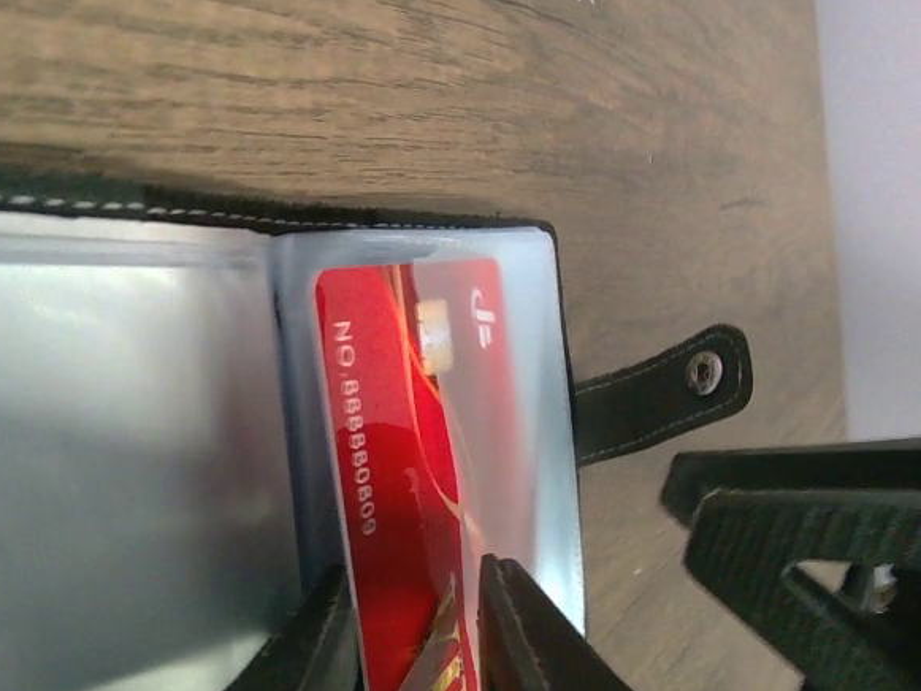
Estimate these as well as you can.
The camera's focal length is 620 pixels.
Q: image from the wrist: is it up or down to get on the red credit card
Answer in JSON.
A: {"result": "up"}
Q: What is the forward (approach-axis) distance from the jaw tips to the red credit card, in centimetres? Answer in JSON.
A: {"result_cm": 1.2}
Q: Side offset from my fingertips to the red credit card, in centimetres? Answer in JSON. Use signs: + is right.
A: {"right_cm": -0.2}
